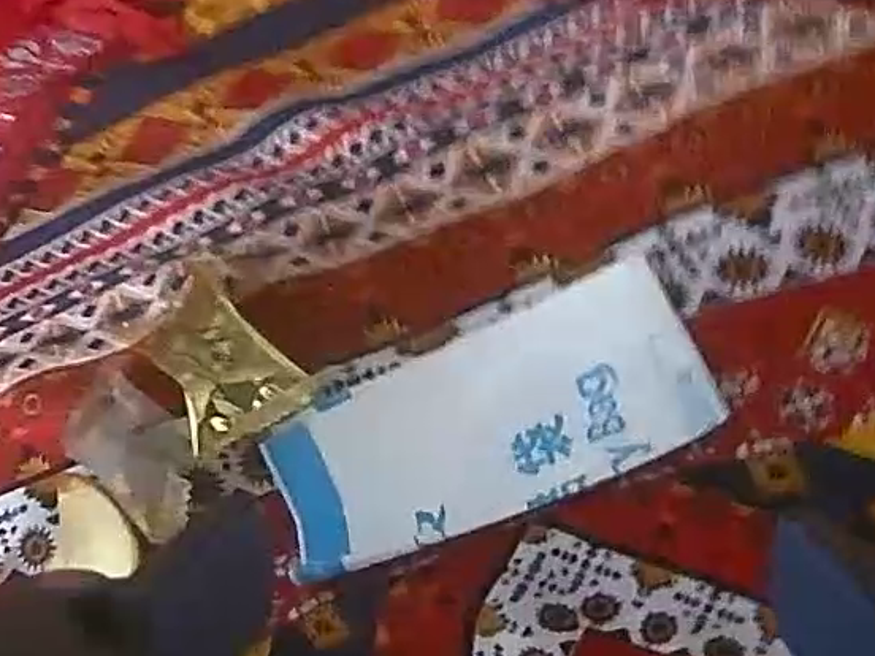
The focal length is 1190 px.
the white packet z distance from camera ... 31.3 centimetres.
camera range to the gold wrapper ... 32.9 centimetres.
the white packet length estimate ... 11.9 centimetres.
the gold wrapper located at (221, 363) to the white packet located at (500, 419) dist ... 8.3 centimetres.
